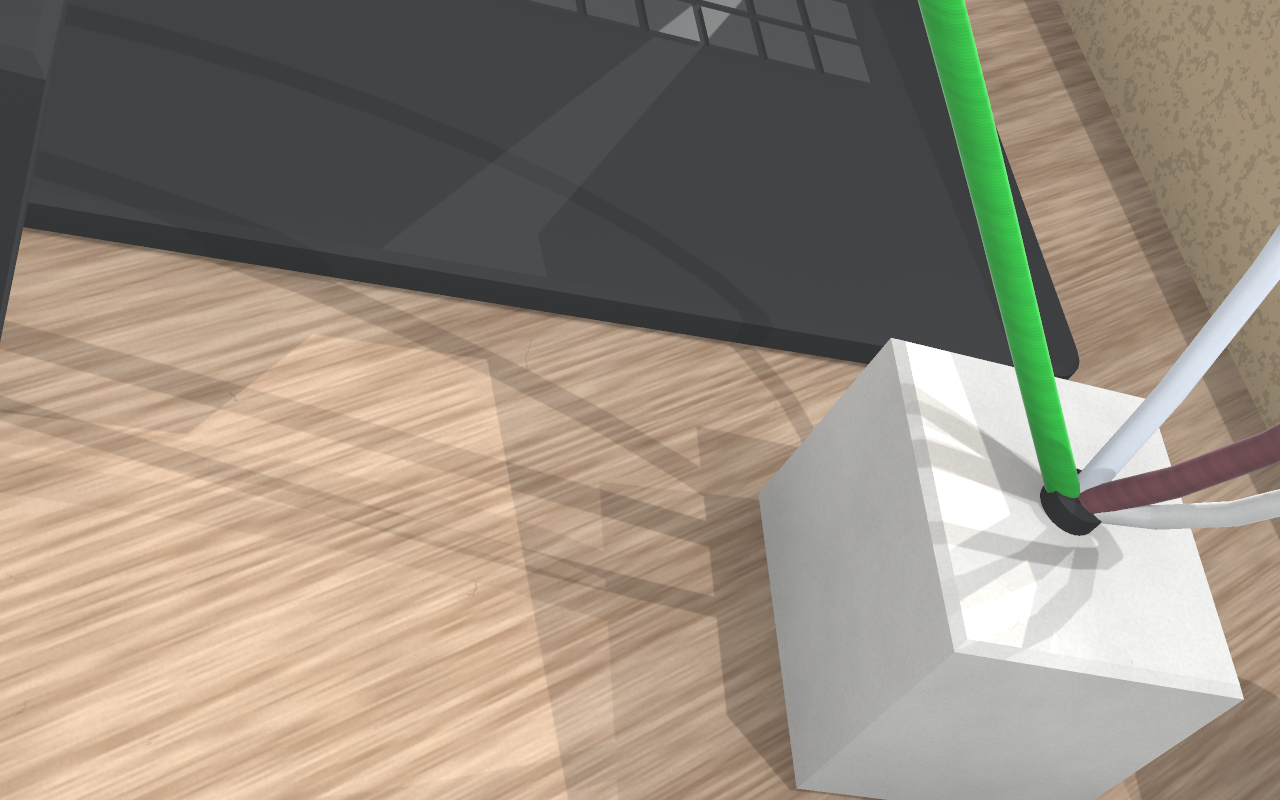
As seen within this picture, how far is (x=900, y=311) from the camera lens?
1.434ft

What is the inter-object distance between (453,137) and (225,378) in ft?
0.301

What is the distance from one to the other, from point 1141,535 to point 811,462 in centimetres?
7.3

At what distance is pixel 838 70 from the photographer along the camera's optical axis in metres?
0.489

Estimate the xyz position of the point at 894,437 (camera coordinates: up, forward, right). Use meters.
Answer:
(-0.008, 0.338, 0.052)

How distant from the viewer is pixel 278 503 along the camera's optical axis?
33.9cm

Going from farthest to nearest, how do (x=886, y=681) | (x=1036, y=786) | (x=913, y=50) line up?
(x=913, y=50) → (x=1036, y=786) → (x=886, y=681)

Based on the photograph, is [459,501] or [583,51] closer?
[459,501]

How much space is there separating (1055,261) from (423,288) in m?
0.212

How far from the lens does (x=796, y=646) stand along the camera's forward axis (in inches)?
14.14

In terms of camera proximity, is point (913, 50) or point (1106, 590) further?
point (913, 50)

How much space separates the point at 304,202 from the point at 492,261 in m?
0.045

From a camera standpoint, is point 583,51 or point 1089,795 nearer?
point 1089,795

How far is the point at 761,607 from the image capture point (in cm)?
37.4

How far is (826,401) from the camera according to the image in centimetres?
42.3

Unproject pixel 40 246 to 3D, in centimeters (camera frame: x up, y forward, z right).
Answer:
(3.3, 35.2, -12.8)

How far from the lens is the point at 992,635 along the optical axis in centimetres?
30.6

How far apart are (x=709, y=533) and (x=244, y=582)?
0.110m

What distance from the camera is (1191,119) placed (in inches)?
20.93

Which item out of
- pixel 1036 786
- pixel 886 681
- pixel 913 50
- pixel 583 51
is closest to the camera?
pixel 886 681

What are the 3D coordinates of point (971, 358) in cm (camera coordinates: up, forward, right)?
(0.9, 35.1, 7.1)

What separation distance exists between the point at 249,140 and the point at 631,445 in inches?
4.43

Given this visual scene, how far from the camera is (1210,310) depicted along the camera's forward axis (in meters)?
0.518
